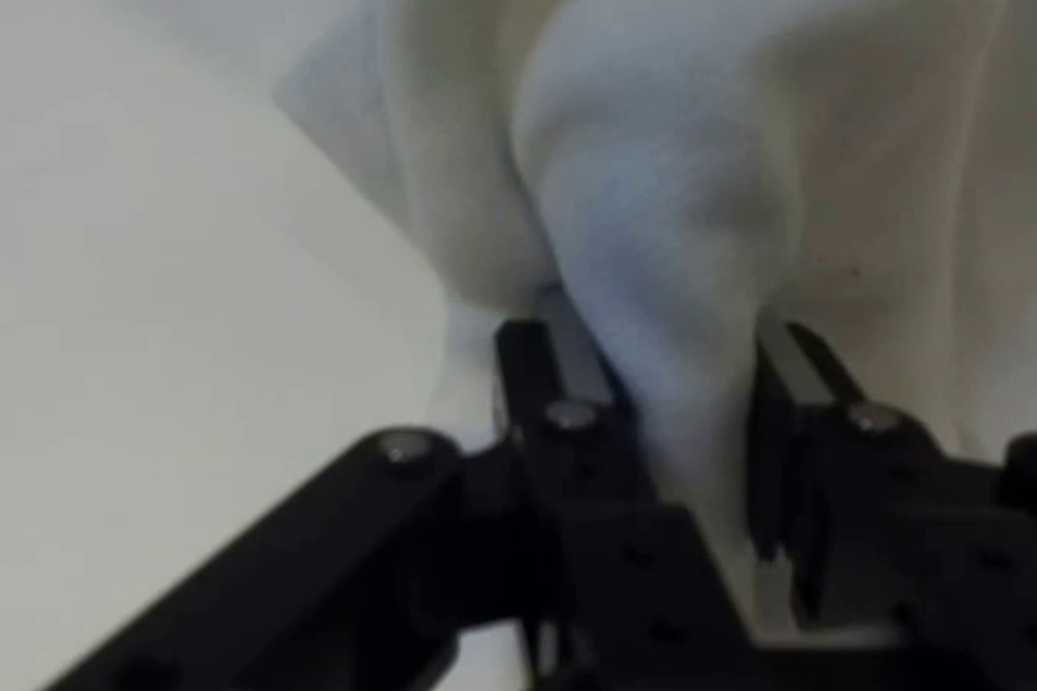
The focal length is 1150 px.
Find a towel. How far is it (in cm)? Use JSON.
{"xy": [634, 90], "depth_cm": 14.8}
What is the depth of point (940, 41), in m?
0.153
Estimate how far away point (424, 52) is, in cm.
16.4
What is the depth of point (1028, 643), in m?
0.089
